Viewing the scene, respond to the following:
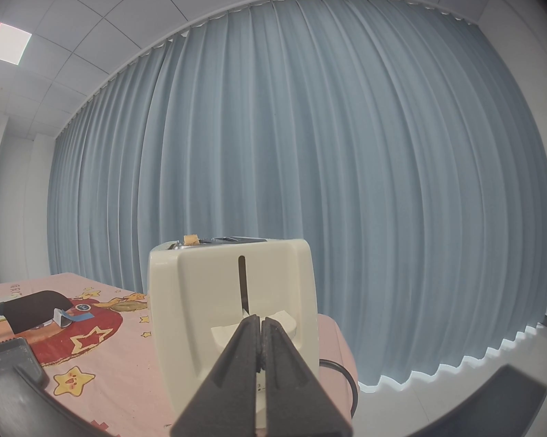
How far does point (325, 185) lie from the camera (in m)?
0.83

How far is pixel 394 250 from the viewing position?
2.362ft

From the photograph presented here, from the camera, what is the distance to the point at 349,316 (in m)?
0.76

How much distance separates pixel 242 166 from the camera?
895 mm

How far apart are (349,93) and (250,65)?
0.62 metres

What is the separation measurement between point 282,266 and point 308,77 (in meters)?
1.12

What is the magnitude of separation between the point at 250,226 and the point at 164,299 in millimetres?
771

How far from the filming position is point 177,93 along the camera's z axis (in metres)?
1.02

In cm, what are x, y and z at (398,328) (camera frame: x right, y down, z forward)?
(65.1, 55.3, 70.7)

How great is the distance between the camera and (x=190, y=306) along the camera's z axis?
0.09 m

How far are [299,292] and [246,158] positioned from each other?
86.4 centimetres

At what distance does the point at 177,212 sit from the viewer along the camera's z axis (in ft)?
3.26

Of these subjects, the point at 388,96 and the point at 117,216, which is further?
the point at 117,216

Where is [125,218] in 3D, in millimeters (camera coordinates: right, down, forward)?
(-1063, -15, 1041)

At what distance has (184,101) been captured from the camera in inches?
39.80

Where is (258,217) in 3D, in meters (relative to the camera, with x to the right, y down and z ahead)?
(-0.073, -0.006, 0.839)

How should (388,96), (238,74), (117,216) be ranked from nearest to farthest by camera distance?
(388,96), (238,74), (117,216)

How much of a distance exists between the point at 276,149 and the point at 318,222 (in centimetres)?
42.3

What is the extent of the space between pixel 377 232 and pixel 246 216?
24.46 inches

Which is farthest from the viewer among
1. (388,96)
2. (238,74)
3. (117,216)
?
(117,216)

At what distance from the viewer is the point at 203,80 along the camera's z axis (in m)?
0.99

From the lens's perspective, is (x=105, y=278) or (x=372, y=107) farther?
(x=105, y=278)

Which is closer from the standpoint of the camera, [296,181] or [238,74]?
[296,181]
